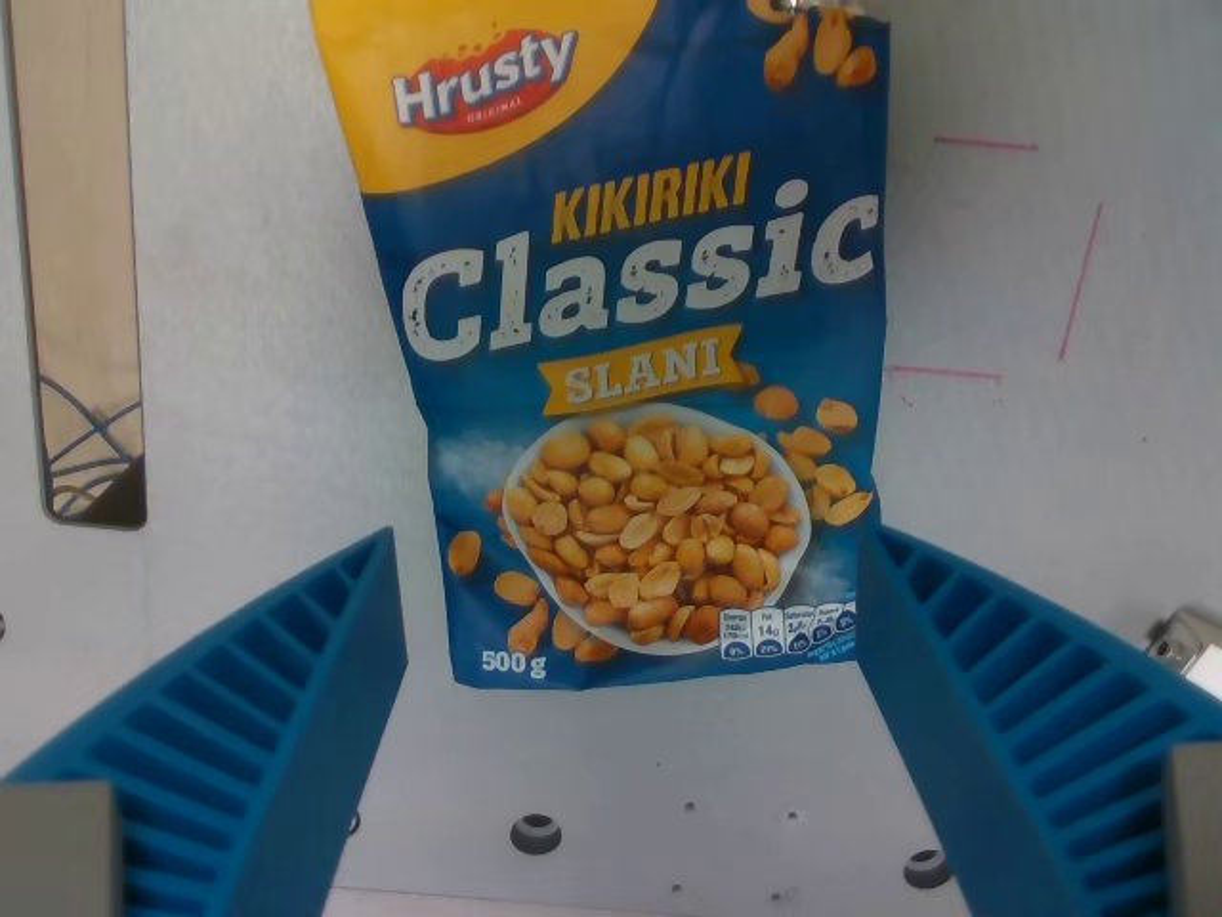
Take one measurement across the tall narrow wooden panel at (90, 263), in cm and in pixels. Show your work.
True span ≈ 3.1 cm
Endpoints: (25, 266), (134, 261)
Span in pixels = √((134 − 25)² + (266 − 261)²) = 109 px
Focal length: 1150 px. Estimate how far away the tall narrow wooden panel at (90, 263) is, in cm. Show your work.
Distance from the camera = focal length × true span ÷ span in pixels = 1150 × 3.1 ÷ 109 = 32.7 cm
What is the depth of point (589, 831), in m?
0.42
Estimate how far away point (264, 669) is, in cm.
11.5
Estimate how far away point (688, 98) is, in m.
0.28
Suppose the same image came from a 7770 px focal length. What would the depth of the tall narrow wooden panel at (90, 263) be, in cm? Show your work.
Distance from the camera = focal length × true span ÷ span in pixels = 7770 × 3.1 ÷ 109 = 221.0 cm
